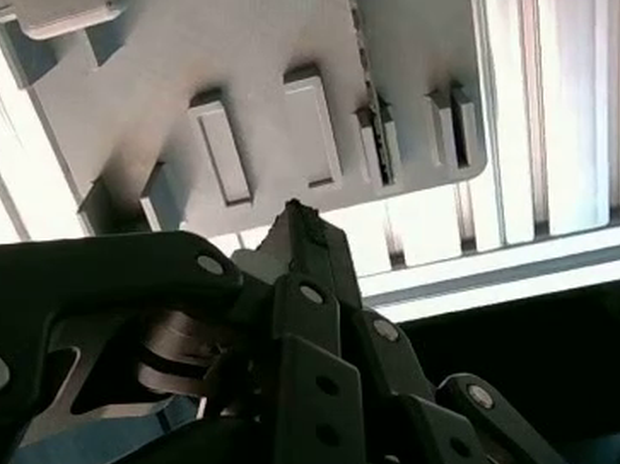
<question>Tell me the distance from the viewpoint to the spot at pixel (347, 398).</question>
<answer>4 inches</answer>
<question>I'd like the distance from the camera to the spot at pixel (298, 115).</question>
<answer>13 inches</answer>
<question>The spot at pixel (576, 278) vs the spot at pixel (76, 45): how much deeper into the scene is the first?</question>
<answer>3 inches</answer>
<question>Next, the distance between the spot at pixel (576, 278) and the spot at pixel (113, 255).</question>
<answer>14 inches</answer>
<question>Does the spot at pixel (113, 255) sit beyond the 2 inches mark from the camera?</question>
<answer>Yes</answer>
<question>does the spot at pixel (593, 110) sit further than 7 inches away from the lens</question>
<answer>Yes</answer>
